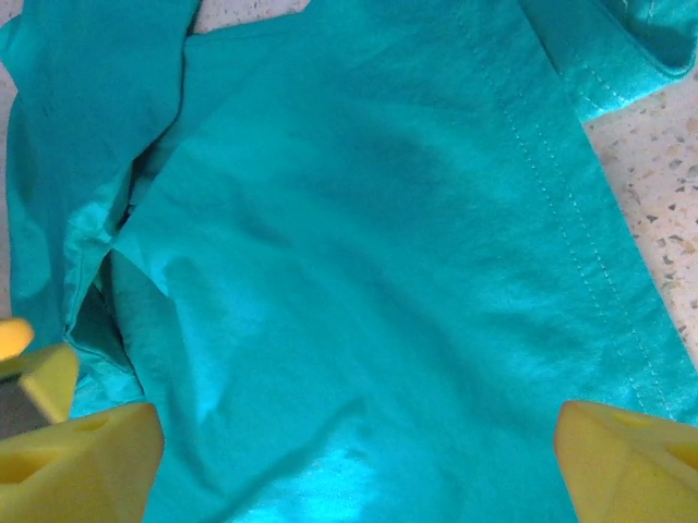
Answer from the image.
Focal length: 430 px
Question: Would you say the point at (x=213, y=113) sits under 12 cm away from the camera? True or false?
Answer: False.

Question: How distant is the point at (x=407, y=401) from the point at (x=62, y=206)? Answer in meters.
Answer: Somewhere around 0.248 m.

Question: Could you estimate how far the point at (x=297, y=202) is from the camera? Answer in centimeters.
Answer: Estimated at 19.3 cm.

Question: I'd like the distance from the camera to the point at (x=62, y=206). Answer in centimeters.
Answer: That's 27.2 cm.

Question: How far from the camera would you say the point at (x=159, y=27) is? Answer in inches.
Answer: The camera is 9.0 in from the point at (x=159, y=27).

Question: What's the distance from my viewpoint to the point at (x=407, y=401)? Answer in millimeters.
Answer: Roughly 176 mm.

